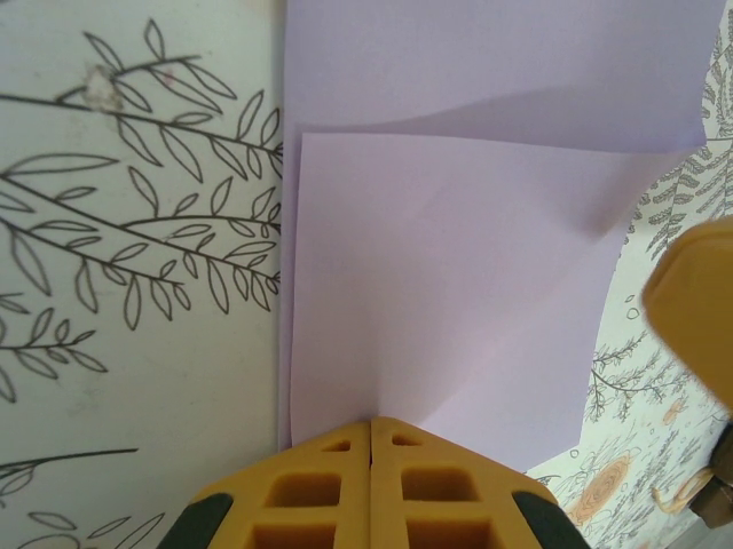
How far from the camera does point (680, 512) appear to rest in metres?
0.345

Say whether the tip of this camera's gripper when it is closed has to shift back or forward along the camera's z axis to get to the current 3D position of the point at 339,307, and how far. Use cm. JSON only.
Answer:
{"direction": "back", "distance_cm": 1.8}

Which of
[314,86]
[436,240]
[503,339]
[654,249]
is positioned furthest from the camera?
[654,249]

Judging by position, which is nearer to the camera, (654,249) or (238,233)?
(238,233)

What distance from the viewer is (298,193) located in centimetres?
6.3

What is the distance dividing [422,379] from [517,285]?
0.030 m

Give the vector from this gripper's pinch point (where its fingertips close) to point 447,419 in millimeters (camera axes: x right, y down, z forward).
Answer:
(18, -1, 13)

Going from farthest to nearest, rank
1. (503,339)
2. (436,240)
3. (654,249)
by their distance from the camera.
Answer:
1. (654,249)
2. (503,339)
3. (436,240)

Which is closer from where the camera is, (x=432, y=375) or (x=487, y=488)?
(x=487, y=488)

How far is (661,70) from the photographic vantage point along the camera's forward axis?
0.096m

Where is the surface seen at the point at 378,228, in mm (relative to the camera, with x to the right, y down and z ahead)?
(3, -8, 73)

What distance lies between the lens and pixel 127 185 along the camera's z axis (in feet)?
0.169

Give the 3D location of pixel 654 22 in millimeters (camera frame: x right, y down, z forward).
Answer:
(58, -50, 89)

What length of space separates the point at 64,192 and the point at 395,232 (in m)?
0.046

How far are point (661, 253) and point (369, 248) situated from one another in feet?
0.355

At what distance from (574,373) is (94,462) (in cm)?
12.6

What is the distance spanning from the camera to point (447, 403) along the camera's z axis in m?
0.104

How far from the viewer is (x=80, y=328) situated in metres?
0.055

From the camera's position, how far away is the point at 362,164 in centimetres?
6.7

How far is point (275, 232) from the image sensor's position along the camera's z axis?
0.210 ft

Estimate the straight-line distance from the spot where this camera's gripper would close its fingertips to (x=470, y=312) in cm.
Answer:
3.4

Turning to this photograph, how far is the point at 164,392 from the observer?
0.065 meters

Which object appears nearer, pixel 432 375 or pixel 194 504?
pixel 194 504

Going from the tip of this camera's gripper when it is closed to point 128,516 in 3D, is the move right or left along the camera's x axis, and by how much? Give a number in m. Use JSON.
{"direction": "left", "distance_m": 0.039}

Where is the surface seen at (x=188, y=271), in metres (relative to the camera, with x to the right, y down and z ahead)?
(-0.023, 0.000, 0.060)

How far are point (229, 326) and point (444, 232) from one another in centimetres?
4.0

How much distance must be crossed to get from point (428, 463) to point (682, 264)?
0.049 m
